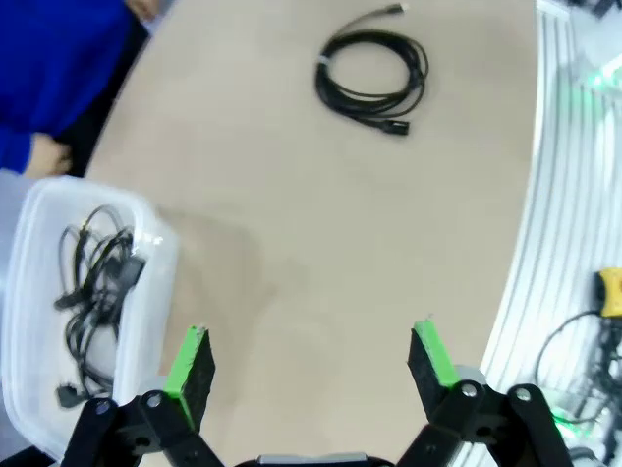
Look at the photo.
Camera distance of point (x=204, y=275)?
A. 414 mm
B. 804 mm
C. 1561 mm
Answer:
A
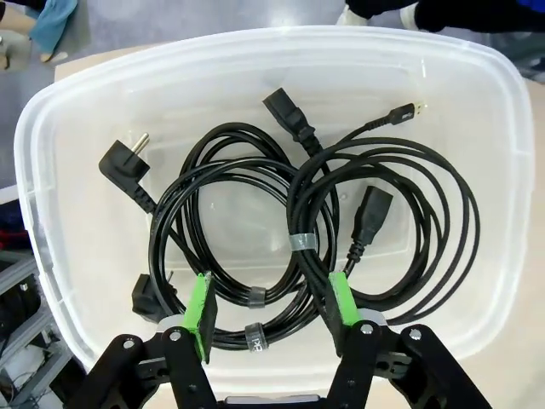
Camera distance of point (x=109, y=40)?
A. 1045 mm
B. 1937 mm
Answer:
A
